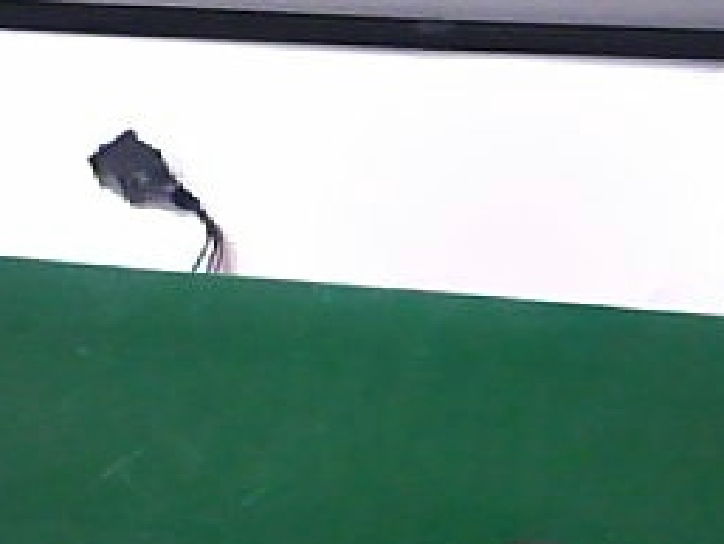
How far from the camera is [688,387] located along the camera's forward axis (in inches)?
13.61

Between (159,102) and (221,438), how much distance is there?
0.22 m

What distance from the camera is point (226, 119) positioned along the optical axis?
53.3cm

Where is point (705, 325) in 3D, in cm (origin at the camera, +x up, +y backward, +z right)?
(-1.4, -35.7, 9.0)

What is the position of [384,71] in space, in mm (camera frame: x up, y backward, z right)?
(78, -539, 9)

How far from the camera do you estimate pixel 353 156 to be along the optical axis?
1.682 feet

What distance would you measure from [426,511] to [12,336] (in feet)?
0.42

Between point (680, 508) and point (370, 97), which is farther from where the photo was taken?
point (370, 97)

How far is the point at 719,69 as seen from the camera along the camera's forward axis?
20.35 inches

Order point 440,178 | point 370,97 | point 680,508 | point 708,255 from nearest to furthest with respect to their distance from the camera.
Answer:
point 680,508, point 708,255, point 440,178, point 370,97

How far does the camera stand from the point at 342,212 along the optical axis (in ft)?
1.63

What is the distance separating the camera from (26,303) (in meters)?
0.39

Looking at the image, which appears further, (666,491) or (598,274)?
(598,274)

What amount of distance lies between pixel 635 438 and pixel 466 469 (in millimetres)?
43

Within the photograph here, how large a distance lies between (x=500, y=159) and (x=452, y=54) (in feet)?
0.20

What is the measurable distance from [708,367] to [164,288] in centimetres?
15.0

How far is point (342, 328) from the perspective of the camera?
1.223 ft

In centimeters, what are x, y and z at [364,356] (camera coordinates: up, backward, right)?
(-2.2, -36.6, 0.1)

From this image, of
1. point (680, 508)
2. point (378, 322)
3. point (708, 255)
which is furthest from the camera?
point (708, 255)

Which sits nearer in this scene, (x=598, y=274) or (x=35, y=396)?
(x=35, y=396)

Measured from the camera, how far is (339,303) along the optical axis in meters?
0.38

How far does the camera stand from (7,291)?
0.40 metres

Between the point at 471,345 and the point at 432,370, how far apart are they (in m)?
0.01
